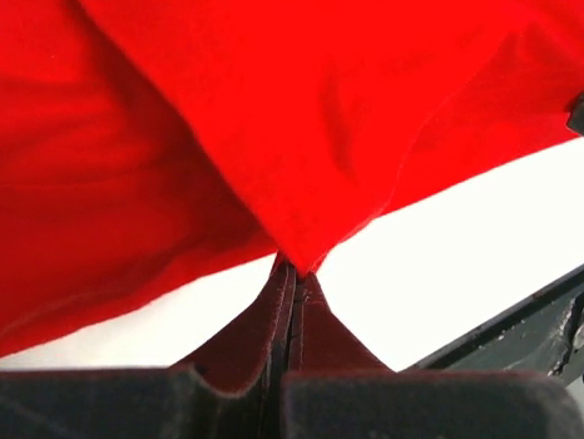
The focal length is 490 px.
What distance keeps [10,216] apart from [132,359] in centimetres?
7.4

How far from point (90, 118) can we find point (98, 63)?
0.048 ft

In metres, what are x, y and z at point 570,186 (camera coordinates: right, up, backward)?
(0.182, 0.022, -0.308)

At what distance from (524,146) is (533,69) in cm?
7.3

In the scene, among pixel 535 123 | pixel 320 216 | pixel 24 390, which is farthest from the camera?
pixel 535 123

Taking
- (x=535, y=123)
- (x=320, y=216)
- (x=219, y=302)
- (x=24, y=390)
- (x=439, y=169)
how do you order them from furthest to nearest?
1. (x=535, y=123)
2. (x=439, y=169)
3. (x=219, y=302)
4. (x=320, y=216)
5. (x=24, y=390)

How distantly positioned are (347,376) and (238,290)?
163 mm

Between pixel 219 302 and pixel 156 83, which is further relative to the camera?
pixel 219 302

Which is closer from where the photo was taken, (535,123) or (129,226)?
(129,226)

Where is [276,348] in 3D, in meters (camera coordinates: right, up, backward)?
(-0.003, -0.023, -0.087)

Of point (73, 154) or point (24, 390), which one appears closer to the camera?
point (24, 390)

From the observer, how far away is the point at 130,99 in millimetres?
137

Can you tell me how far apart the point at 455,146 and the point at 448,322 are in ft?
0.412

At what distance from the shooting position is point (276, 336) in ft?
0.305

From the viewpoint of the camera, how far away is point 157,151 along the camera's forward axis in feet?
0.479

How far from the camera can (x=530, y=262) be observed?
319 mm

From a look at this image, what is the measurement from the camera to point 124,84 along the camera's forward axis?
0.135m

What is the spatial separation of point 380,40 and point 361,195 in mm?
52

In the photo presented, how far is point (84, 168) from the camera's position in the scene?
136 millimetres

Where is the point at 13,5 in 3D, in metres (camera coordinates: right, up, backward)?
(-0.065, 0.050, -0.116)

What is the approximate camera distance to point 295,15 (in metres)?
0.149

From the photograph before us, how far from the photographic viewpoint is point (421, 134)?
0.197 meters

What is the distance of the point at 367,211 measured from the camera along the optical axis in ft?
0.550
